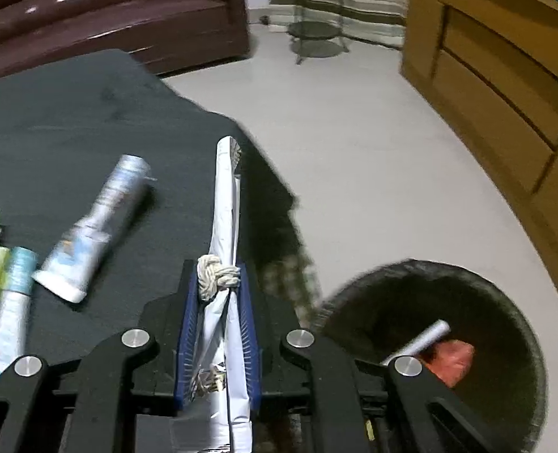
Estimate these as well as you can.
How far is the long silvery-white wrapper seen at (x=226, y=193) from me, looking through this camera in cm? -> about 13 centimeters
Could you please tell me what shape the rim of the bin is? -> The rim of the bin is round.
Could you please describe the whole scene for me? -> A gripper with dark and blue parts is holding a long, crinkled silvery-white item over a dark tabletop, where a few other small items lie. To the right, a round dark bin with some things inside stands on a pale floor. Wooden furniture is visible at the upper right.
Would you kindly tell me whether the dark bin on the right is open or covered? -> The bin is open at the top.
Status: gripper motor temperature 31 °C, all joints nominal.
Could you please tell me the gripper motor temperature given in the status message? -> 31 °C
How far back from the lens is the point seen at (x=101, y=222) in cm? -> about 18 centimeters
